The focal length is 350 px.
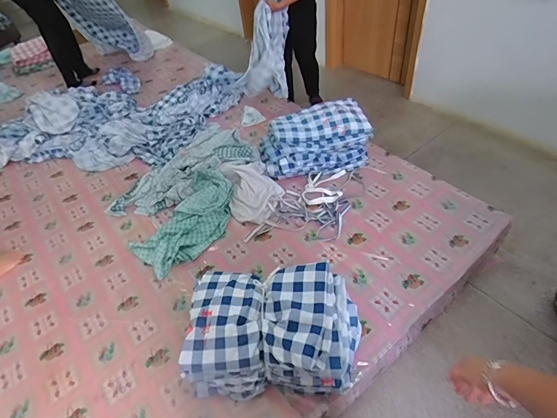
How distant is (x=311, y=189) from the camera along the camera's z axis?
5.717 feet

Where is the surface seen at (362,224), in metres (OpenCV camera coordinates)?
(0.377, 0.070, 1.558)

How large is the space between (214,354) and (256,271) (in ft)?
1.603

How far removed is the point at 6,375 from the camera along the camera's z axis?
49.86 inches

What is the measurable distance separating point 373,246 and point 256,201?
592 millimetres

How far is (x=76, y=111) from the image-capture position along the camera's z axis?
2.260 metres

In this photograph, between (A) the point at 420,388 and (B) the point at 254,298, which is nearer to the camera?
(B) the point at 254,298

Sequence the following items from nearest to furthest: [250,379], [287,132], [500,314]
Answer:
[250,379] → [500,314] → [287,132]

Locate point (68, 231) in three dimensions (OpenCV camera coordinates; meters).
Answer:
(-1.027, 0.110, 1.720)

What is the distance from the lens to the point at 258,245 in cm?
154.6

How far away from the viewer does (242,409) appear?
3.518 ft

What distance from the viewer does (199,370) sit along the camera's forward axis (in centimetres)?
100.7

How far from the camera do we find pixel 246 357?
1.011 m

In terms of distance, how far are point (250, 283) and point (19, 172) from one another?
1.824 meters

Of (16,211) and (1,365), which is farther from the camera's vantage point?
(16,211)

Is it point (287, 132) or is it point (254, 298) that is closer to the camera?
point (254, 298)

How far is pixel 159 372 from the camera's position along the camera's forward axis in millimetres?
1197

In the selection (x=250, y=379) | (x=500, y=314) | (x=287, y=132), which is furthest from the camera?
(x=287, y=132)

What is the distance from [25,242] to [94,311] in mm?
643

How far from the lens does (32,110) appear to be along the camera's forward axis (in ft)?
7.276

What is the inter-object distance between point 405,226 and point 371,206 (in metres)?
0.184

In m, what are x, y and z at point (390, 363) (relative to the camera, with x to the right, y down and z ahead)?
(0.425, 0.583, 1.318)

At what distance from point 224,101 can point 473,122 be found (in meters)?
1.709
